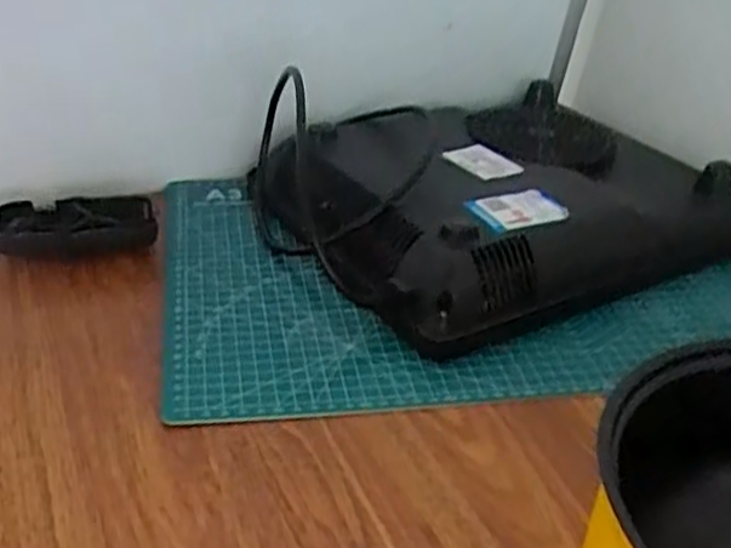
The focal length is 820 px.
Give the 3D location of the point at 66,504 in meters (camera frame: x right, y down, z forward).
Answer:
(-0.147, 0.114, 0.406)

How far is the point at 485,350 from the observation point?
1.665ft

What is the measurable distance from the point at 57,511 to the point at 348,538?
14.1cm

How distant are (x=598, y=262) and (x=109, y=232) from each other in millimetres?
340

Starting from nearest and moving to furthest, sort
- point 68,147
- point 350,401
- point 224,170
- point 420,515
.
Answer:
point 420,515, point 350,401, point 68,147, point 224,170

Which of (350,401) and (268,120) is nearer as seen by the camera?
(350,401)

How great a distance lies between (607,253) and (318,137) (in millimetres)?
230

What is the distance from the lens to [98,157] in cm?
59.2

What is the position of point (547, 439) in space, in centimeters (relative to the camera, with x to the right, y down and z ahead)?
(10.0, 9.1, 45.4)

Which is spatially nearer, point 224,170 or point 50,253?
point 50,253

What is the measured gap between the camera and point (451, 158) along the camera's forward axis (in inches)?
25.00

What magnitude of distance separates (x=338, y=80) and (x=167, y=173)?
6.33 inches

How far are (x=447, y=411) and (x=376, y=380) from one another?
4.7cm

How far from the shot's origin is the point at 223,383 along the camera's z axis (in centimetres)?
47.7

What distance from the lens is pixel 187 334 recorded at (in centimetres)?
51.2

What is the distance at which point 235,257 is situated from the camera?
59.3 cm

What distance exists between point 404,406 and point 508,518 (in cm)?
9.6

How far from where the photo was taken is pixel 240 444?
443mm

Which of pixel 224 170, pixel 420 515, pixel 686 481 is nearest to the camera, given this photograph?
pixel 686 481

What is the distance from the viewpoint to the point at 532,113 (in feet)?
2.450

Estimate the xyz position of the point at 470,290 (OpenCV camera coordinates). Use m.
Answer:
(0.066, 0.010, 0.513)

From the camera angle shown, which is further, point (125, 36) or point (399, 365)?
point (399, 365)

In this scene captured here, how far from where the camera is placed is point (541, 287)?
540 millimetres
